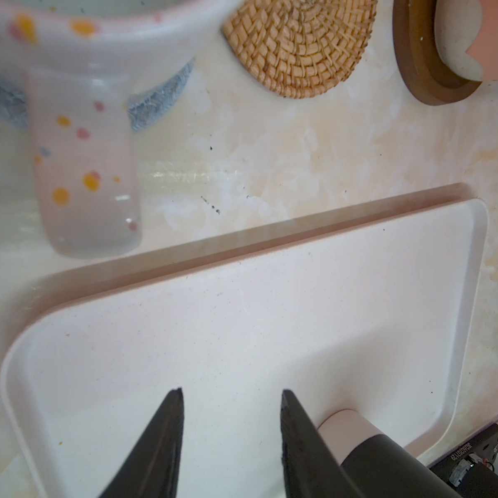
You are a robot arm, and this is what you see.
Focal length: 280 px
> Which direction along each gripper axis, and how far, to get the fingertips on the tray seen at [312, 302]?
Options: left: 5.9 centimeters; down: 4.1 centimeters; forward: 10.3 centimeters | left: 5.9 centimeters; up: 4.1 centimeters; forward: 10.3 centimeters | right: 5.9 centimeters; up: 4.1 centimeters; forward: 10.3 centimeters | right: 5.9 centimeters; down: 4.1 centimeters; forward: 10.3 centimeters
right: 5.9 centimeters; down: 4.1 centimeters; forward: 10.3 centimeters
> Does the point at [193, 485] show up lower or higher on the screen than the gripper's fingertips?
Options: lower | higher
lower
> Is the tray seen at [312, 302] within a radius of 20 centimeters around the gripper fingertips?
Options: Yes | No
Yes
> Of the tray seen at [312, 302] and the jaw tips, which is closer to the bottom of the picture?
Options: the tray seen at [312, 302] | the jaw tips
the jaw tips
